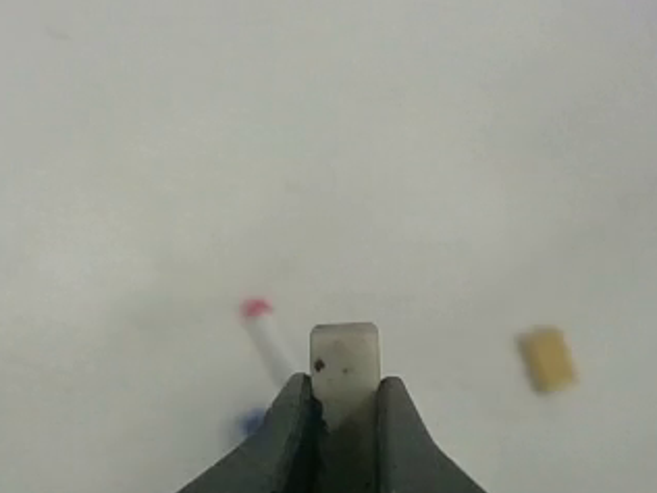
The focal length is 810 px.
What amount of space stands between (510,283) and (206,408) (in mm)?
188

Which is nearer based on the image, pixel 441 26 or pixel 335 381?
pixel 335 381

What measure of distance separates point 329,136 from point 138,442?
0.18 m

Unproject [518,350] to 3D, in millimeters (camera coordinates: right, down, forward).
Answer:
(107, 58, 447)

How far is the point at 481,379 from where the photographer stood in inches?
17.04

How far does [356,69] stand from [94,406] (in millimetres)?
222

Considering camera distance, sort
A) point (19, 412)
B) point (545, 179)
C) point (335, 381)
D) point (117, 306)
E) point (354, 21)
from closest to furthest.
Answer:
point (335, 381) → point (19, 412) → point (117, 306) → point (354, 21) → point (545, 179)

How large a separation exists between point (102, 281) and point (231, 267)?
0.06 m

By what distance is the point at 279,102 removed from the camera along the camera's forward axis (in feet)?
1.39

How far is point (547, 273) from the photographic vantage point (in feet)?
1.53

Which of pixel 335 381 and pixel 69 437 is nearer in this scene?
pixel 335 381

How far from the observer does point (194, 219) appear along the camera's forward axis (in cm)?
38.9

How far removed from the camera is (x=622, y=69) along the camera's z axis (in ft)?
1.75

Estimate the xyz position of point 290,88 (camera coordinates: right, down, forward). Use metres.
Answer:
(-0.019, -0.081, 0.427)

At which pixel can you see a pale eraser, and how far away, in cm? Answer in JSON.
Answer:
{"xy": [344, 358], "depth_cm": 13.9}

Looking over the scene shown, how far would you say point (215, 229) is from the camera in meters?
0.39

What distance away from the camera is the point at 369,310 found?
415 mm

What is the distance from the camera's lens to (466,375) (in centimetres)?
43.0
